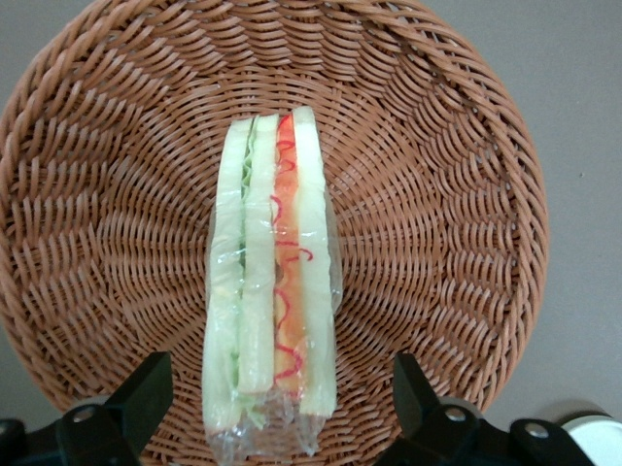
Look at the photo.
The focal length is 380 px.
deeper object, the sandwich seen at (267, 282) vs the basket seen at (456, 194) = the basket
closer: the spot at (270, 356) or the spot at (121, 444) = the spot at (121, 444)
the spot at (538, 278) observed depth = 19.2 cm
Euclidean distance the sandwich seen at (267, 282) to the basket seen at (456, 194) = 13.3 cm
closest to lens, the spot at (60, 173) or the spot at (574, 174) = the spot at (60, 173)
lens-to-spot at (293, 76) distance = 21.6 cm
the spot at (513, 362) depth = 20.2 cm
